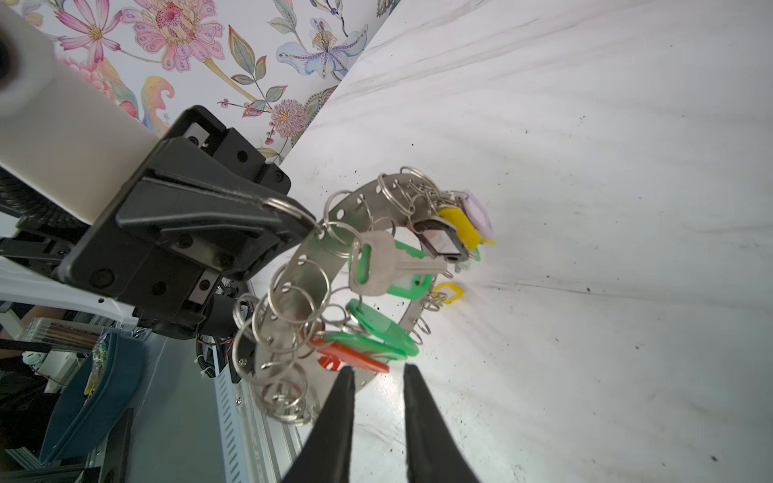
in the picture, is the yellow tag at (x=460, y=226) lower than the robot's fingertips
No.
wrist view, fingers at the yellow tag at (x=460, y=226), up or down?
Needs to go up.
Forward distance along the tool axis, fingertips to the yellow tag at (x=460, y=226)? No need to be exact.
About 6 cm.
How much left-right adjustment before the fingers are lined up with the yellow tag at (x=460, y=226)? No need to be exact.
That's 4 cm right.
